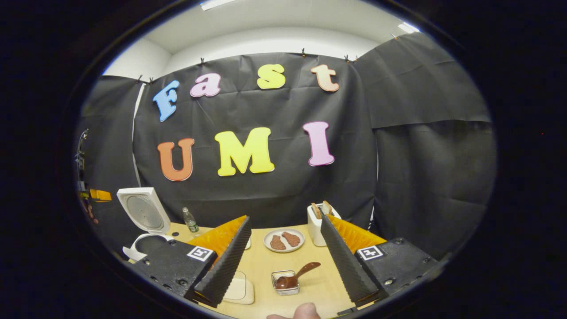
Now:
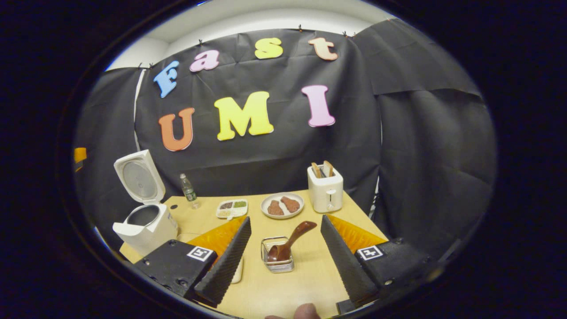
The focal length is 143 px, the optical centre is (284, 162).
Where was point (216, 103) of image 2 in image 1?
[216, 137]
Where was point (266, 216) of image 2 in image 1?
[269, 250]
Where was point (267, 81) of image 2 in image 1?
[269, 115]
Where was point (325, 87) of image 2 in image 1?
[326, 124]
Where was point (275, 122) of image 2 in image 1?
[276, 161]
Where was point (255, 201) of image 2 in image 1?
[258, 236]
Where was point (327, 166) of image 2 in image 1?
[326, 206]
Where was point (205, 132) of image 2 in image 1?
[205, 166]
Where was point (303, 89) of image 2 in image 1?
[304, 126]
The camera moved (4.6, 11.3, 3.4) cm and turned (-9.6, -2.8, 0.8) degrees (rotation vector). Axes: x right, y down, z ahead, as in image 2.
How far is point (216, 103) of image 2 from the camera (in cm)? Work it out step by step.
Match in image 1: (216, 137)
Lens distortion: too large to triangulate
Estimated depth: about 77.1 cm
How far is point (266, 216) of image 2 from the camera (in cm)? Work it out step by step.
Match in image 1: (269, 250)
Lens distortion: too large to triangulate
Estimated depth: about 58.2 cm
